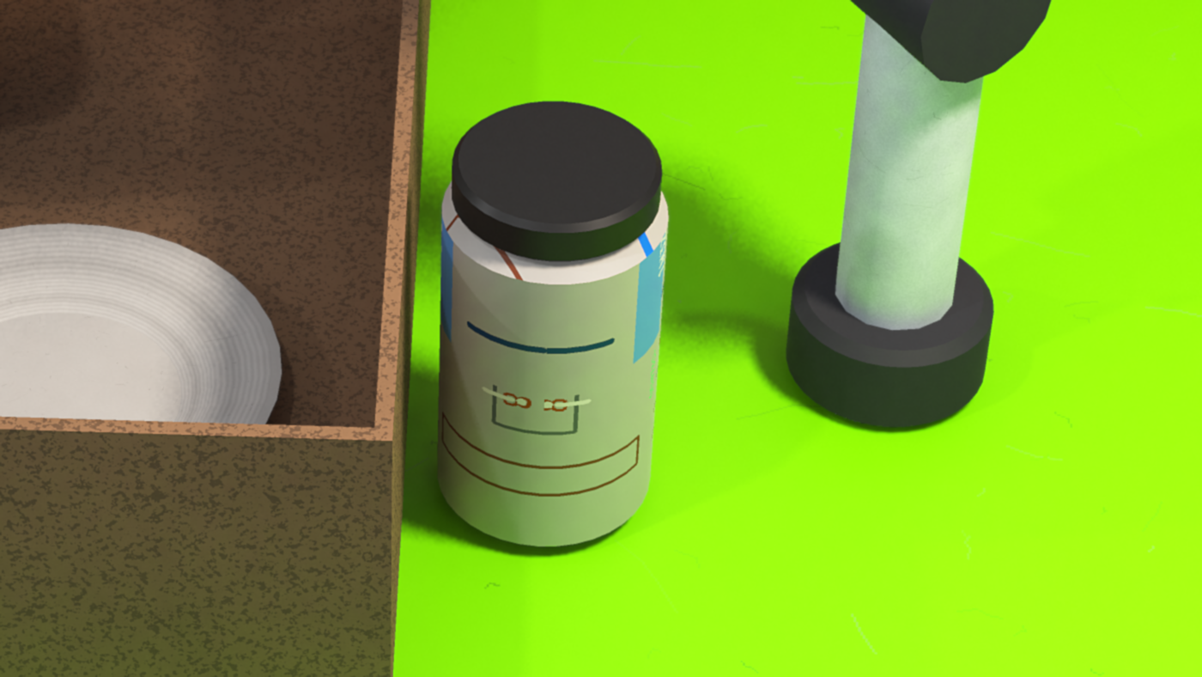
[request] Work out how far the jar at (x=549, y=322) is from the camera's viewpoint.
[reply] 3.7 ft
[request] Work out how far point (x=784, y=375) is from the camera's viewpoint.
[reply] 4.2 ft
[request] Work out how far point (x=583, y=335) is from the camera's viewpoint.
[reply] 3.7 ft
